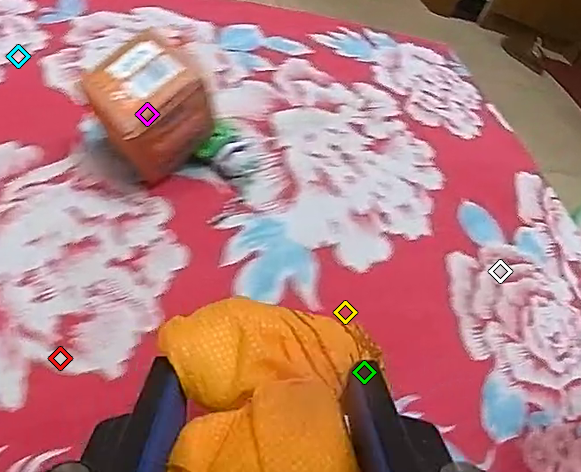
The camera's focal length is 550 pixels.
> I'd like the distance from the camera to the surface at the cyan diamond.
11.4 in
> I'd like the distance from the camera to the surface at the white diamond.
12.1 in
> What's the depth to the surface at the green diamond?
4.1 in
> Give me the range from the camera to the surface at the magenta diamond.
8.5 in
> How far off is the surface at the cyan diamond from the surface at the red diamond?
8.0 in
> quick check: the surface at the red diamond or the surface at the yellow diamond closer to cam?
The surface at the red diamond
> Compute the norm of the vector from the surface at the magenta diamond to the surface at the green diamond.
6.1 in
